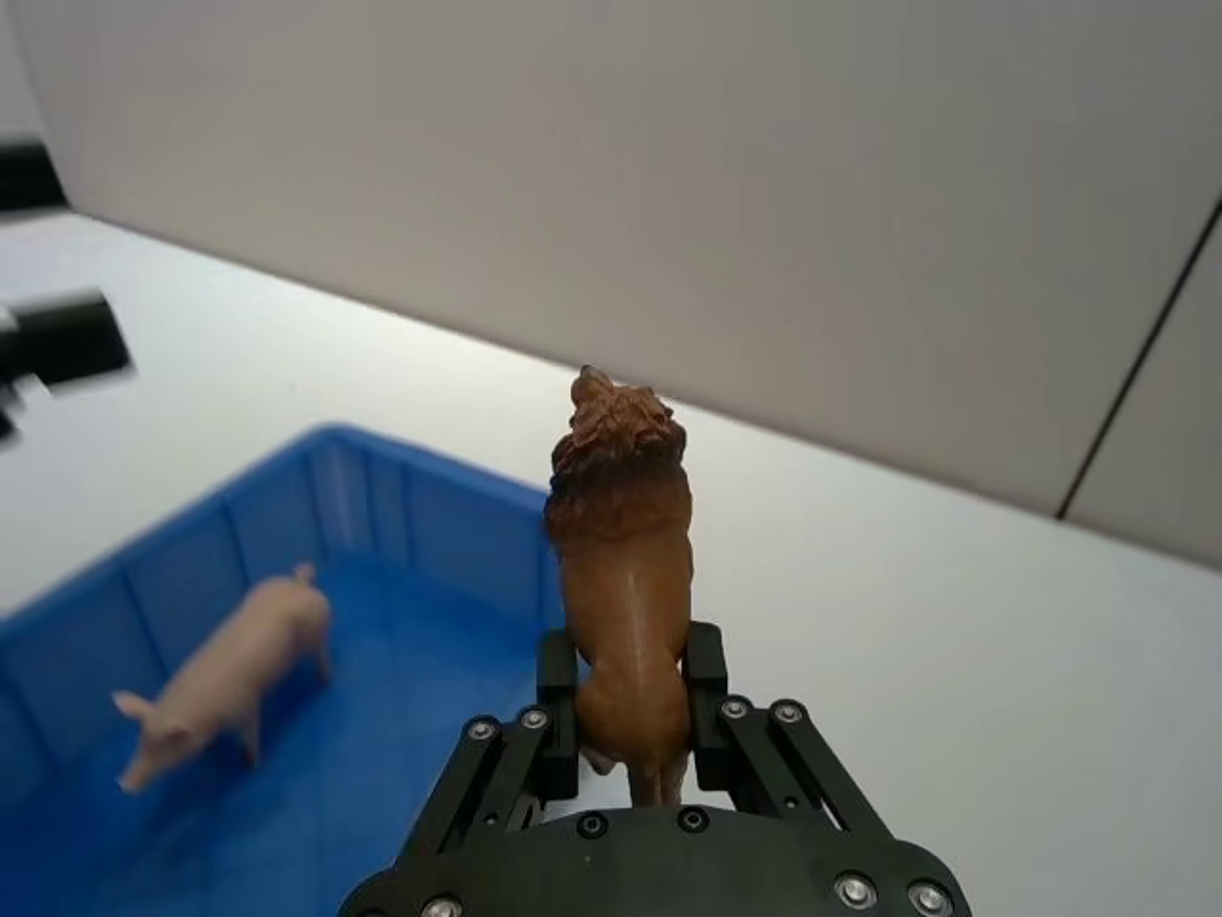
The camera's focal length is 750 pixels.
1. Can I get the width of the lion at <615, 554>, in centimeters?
Around 2.8 cm.
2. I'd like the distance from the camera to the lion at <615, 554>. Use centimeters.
Around 16.3 cm.
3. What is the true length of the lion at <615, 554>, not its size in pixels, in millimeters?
Around 80 mm.
